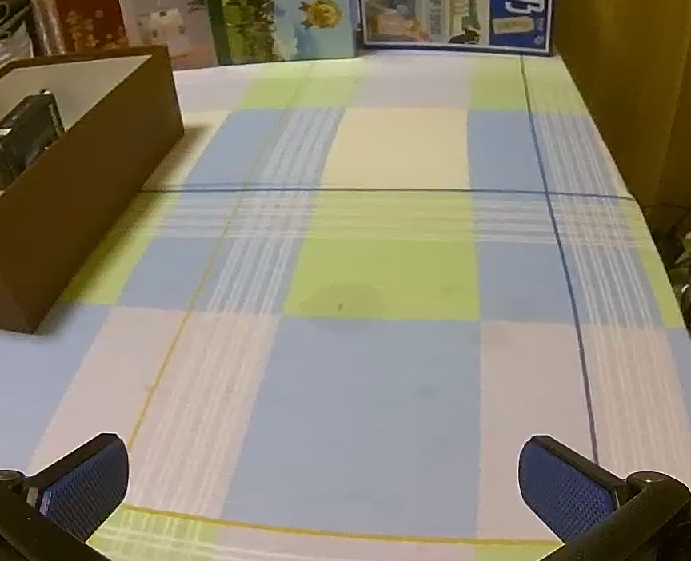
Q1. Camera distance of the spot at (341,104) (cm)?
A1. 71.7 centimeters

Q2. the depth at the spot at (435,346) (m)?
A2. 0.419 meters

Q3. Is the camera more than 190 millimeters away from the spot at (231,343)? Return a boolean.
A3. true

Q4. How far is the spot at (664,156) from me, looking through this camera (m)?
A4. 0.992 meters

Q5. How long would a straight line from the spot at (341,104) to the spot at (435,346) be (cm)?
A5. 40.4 centimeters

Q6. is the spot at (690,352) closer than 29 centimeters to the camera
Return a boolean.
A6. false

